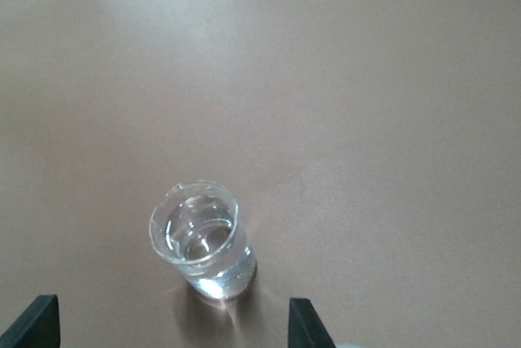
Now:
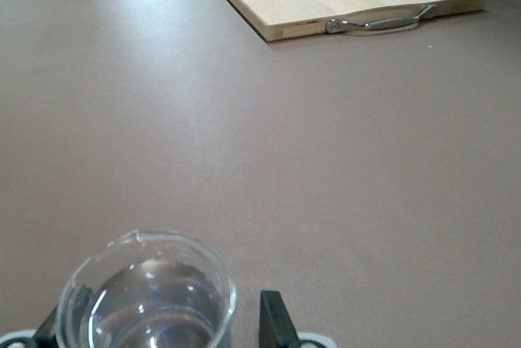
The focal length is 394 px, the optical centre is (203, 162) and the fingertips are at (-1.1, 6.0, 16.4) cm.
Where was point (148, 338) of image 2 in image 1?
[200, 240]
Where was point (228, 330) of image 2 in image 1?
[240, 224]
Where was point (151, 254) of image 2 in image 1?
[190, 194]
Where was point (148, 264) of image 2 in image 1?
[189, 200]
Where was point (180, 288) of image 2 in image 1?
[209, 209]
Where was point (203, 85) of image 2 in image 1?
[202, 39]
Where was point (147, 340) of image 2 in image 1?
[200, 241]
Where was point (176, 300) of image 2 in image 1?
[210, 216]
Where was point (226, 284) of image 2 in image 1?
[233, 202]
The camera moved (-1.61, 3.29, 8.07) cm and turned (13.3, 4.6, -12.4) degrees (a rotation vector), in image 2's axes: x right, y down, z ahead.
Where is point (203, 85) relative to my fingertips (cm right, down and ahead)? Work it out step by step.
Same point in image 1: (202, 39)
Lens distortion: small
Without the rotation = (202, 39) rotated by (-13.3, -4.6, 12.4) degrees = (187, 133)
Disparity in y = 133 - 85 = 48 px
Pixels from centre = 133 - 162 = -29 px
Depth = (focal length × move down - pixels from centre × move ahead) / disparity = (394 × 3.29 - (-29) × 8.07) / 48 = (1296.26 - (-234.03)) / 48 = 1530.29 / 48 = 31.9 cm
Right of the camera = (x - centre x) × depth / focal length = (203 - 203) × 31.9 / 394 = 0.0 cm
Down from the camera = (y - centre y) × depth / focal length = (85 - 162) × 31.9 / 394 = -6.2 cm
Offset = (right, down, depth) - fingertips = (0.0, -6.2, 31.9) - (-1.1, 6.0, 16.4) = (1.1, -12.2, 15.5) cm
If I closed now, would that point be between the fingertips? no
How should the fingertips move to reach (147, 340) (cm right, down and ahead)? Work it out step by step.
Same point in image 1: (200, 241)
Lens distortion: small
Without the rotation = (200, 241) rotated by (-13.3, -4.6, 12.4) degrees = (138, 336)
Disparity in x = 138 - 147 = -9 px, too small to triangulate
Depth ≈ 14.5 cm
Right of the camera = (x - centre x) × depth / focal length = (147 - 203) × 14.5 / 394 = -2.1 cm
Down from the camera = (y - centre y) × depth / focal length = (340 - 162) × 14.5 / 394 = 6.6 cm
Offset = (right, down, depth) - fingertips = (-2.1, 6.6, 14.5) - (-1.1, 6.0, 16.4) = (-1.0, 0.6, -1.9) cm
If I closed now, would that point be between the fingertips? yes
